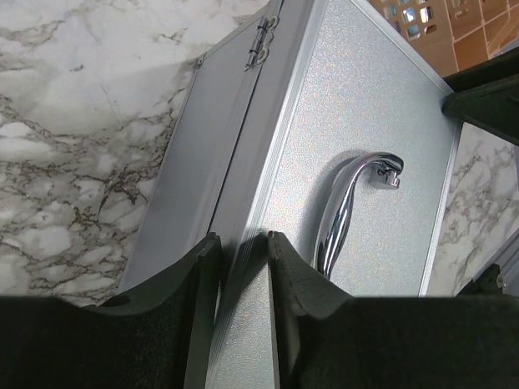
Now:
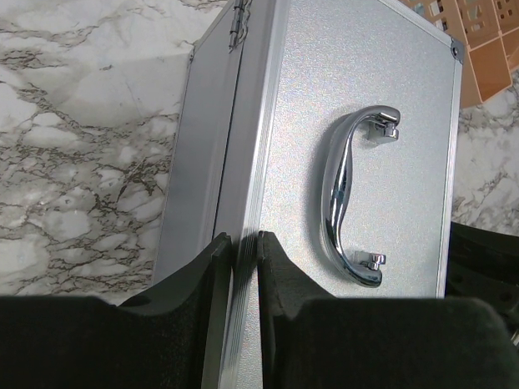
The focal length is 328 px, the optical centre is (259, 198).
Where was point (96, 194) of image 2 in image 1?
[75, 208]
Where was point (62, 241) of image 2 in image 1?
[42, 260]
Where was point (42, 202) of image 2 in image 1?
[16, 220]
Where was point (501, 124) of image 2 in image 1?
hidden
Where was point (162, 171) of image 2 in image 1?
[144, 178]
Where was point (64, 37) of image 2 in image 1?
[26, 34]
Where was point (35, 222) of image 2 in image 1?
[11, 242]
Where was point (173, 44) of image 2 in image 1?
[150, 39]
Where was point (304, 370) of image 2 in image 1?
on the gripper
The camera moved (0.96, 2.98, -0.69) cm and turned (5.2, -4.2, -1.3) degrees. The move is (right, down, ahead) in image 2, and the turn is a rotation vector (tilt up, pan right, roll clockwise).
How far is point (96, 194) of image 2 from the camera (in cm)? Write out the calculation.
Match in image 1: (75, 208)
Lens distortion: small
Without the rotation = (75, 208) rotated by (-5.2, 4.2, 1.3) degrees = (104, 233)
Disparity in y = 233 − 194 = 39 px
Pixels from centre = 233 − 198 = 35 px
Depth = (focal length × move down − pixels from centre × move ahead) / disparity = (328 × 2.98 − 35 × (-0.69)) / 39 = (977.44 − (-24.15)) / 39 = 1001.59 / 39 = 25.7 cm
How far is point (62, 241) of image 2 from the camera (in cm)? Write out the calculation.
Match in image 1: (42, 260)
Lens distortion: small
Without the rotation = (42, 260) rotated by (-5.2, 4.2, 1.3) degrees = (69, 283)
Disparity in y = 283 − 241 = 42 px
Pixels from centre = 283 − 198 = 85 px
Depth = (focal length × move down − pixels from centre × move ahead) / disparity = (328 × 2.98 − 85 × (-0.69)) / 42 = (977.44 − (-58.65)) / 42 = 1036.09 / 42 = 24.7 cm
